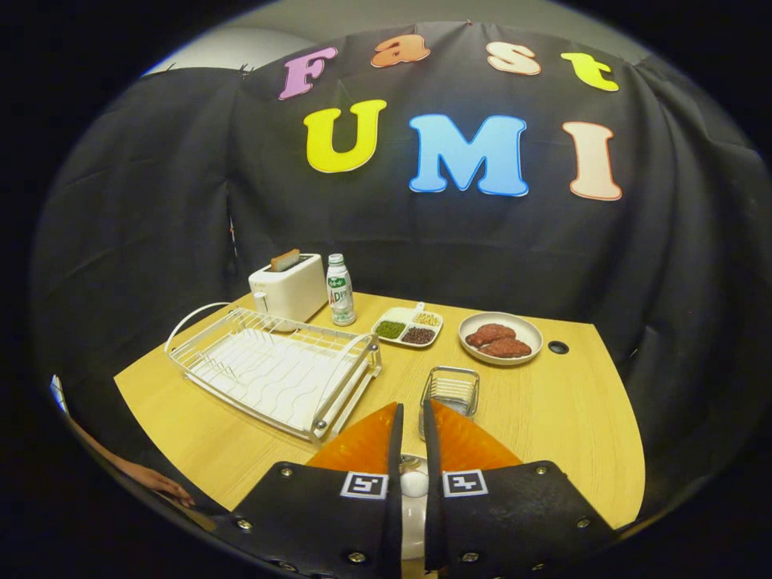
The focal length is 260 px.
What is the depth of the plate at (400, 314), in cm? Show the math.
Actual span ≈ 15.3 cm
Opposite edges: (380, 316), (439, 330)
Span in pixels = √((439 - 380)² + (330 - 316)²) = 61 px
Depth = focal length × actual span / span in pixels = 260 × 15.3 / 61 = 65.2 cm
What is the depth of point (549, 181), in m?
0.575
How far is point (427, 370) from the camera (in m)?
0.487
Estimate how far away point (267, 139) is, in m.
0.662
